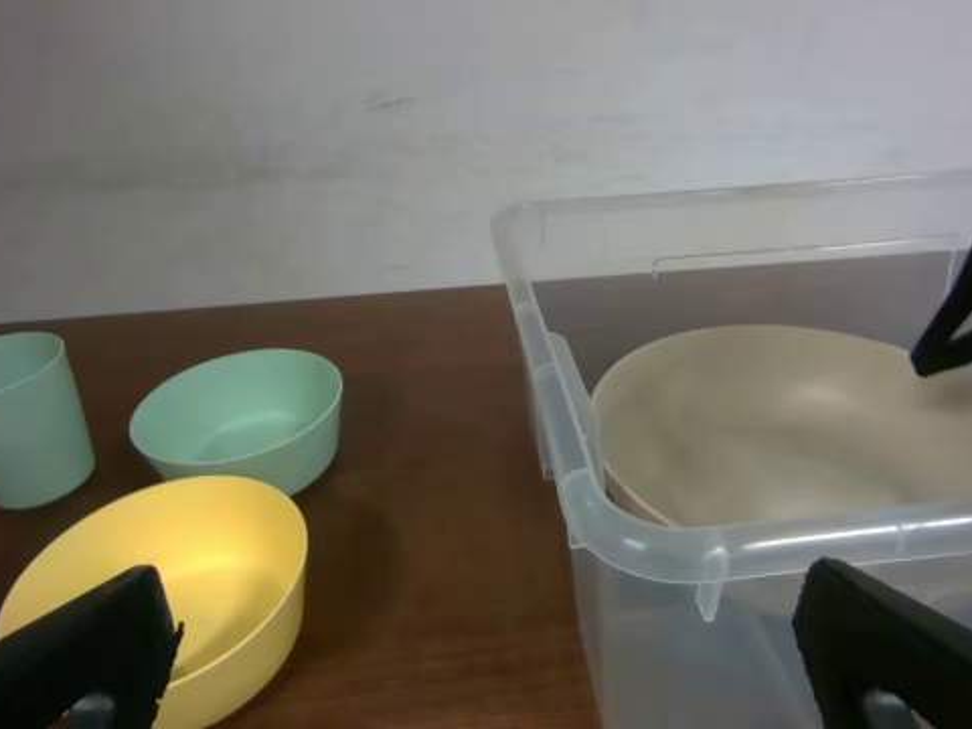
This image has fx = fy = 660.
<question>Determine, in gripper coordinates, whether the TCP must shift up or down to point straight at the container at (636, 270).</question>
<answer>down</answer>
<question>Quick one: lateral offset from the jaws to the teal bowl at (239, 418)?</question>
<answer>left: 163 mm</answer>
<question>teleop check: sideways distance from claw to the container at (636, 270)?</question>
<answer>right: 87 mm</answer>
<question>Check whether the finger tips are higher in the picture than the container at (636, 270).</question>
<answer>no</answer>
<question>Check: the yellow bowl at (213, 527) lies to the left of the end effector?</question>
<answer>yes</answer>
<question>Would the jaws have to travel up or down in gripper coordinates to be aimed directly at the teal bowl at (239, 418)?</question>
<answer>down</answer>
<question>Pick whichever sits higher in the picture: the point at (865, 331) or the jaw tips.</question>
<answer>the point at (865, 331)</answer>
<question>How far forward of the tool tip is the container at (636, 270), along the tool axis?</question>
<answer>311 mm</answer>
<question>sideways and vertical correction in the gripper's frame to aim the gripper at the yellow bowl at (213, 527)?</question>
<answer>left: 134 mm and down: 137 mm</answer>
